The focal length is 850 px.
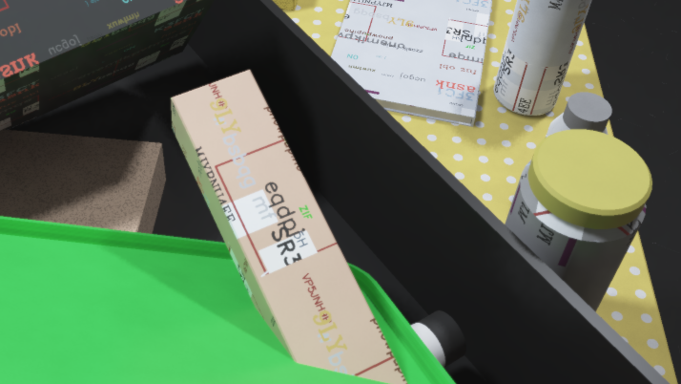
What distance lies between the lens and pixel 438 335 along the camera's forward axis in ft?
1.576

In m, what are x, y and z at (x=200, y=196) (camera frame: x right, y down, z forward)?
(-0.101, 0.003, 0.615)

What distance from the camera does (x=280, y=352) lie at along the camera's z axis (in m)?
0.390

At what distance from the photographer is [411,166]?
0.505m

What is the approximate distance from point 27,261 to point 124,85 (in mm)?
303

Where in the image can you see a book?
(417, 43)

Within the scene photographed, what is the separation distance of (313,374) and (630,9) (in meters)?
1.977

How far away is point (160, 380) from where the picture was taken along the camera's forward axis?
13.46 inches

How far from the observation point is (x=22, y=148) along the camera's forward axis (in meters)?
0.580

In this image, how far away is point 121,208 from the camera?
1.808 feet

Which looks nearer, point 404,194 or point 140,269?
point 140,269

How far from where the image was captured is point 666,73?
6.461ft

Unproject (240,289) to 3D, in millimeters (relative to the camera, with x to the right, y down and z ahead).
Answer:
(-52, 51, 444)

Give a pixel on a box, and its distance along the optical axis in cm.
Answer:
(278, 231), 40.5 cm

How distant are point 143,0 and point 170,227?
0.561 feet

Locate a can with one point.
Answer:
(546, 29)

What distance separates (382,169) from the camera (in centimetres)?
53.5

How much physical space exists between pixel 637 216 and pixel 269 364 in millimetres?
210
